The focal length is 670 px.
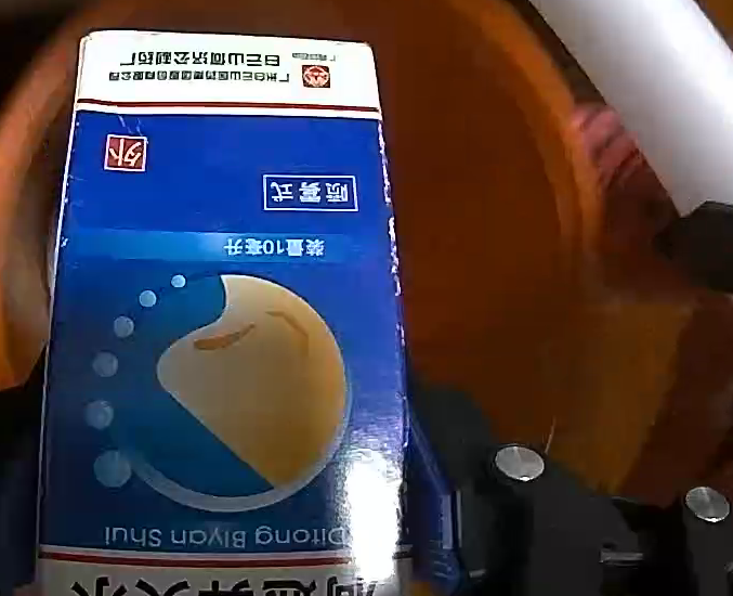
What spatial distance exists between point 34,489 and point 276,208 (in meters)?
0.05

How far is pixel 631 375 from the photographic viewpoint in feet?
1.00

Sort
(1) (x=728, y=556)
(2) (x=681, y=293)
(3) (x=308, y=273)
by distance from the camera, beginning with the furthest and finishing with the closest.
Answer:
(2) (x=681, y=293) → (3) (x=308, y=273) → (1) (x=728, y=556)

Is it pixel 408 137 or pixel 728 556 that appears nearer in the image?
pixel 728 556

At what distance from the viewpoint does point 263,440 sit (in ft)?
0.29

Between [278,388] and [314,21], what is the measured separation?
0.731 feet

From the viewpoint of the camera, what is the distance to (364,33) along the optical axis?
276 millimetres

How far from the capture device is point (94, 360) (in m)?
0.08

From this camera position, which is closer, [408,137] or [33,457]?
[33,457]

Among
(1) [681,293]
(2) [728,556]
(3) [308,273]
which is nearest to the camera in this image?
(2) [728,556]

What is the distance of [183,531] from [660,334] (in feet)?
0.91

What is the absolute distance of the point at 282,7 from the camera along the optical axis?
257 millimetres

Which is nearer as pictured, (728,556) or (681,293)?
(728,556)

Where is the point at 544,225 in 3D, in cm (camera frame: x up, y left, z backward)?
(2.9, -7.8, -28.2)

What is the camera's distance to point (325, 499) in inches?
3.42

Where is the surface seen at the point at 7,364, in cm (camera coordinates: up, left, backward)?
(-2.2, 9.8, -16.7)

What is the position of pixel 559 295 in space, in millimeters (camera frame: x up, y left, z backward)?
(-1, -83, -277)

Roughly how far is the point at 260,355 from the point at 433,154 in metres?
0.25

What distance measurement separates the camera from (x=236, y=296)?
9.2 cm

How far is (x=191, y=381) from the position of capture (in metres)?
0.09

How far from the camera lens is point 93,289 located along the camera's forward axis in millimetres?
86

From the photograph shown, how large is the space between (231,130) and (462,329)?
0.777 ft

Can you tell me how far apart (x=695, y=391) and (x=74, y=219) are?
0.912 ft
